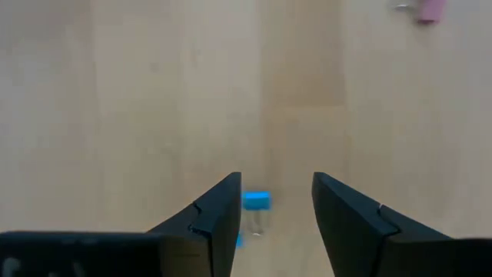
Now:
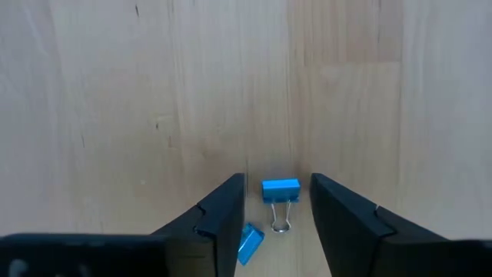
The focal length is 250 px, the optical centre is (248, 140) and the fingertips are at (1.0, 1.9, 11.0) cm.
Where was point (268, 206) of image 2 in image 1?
[247, 213]
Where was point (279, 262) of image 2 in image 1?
[257, 262]
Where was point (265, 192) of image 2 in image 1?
[245, 201]
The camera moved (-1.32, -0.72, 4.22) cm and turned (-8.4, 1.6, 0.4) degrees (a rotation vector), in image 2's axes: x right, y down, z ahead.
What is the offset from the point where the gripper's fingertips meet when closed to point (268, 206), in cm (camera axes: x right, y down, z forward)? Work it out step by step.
Match in image 1: (247, 213)
Lens distortion: small
Without the rotation = (247, 213) rotated by (8.4, -1.6, -0.4) degrees = (241, 175)
Disparity in y = 175 - 206 = -31 px
Pixels from centre = 175 - 140 = 35 px
Depth = (focal length * move down - pixels from centre * move ahead) / disparity = (250 * (-0.72) - 35 * 4.22) / (-31) = (-180 - 147.7) / (-31) = -327.7 / (-31) = 10.6 cm
Right of the camera = (x - centre x) * depth / focal length = (268 - 248) * 10.6 / 250 = 0.8 cm
Down from the camera = (y - centre y) * depth / focal length = (206 - 140) * 10.6 / 250 = 2.8 cm
Offset = (right, down, depth) - fingertips = (0.8, 2.8, 10.6) - (1.0, 1.9, 11.0) = (-0.2, 0.9, -0.4) cm
If I closed now, would that point be between the fingertips? yes
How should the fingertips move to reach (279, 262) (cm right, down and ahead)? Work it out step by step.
Match in image 1: (257, 262)
Lens distortion: small
Without the rotation = (257, 262) rotated by (8.4, -1.6, -0.4) degrees = (250, 219)
Disparity in y = 219 - 262 = -43 px
Pixels from centre = 219 - 140 = 79 px
Depth = (focal length * move down - pixels from centre * move ahead) / disparity = (250 * (-0.72) - 79 * 4.22) / (-43) = (-180 - 333.38) / (-43) = -513.38 / (-43) = 11.9 cm
Right of the camera = (x - centre x) * depth / focal length = (279 - 248) * 11.9 / 250 = 1.5 cm
Down from the camera = (y - centre y) * depth / focal length = (262 - 140) * 11.9 / 250 = 5.8 cm
Offset = (right, down, depth) - fingertips = (1.5, 5.8, 11.9) - (1.0, 1.9, 11.0) = (0.5, 3.9, 0.9) cm
If I closed now, would that point be between the fingertips? no
